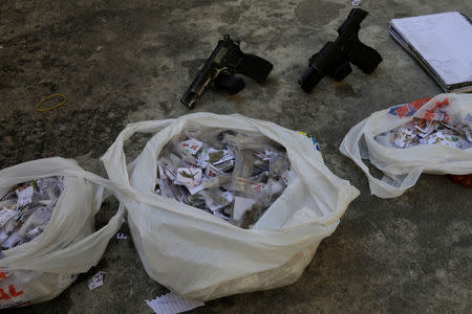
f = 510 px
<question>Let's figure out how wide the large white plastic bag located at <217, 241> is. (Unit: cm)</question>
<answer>29.3 centimeters</answer>
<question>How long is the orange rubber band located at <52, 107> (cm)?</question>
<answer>6.4 centimeters</answer>
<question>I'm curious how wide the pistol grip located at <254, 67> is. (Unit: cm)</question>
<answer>4.5 centimeters</answer>
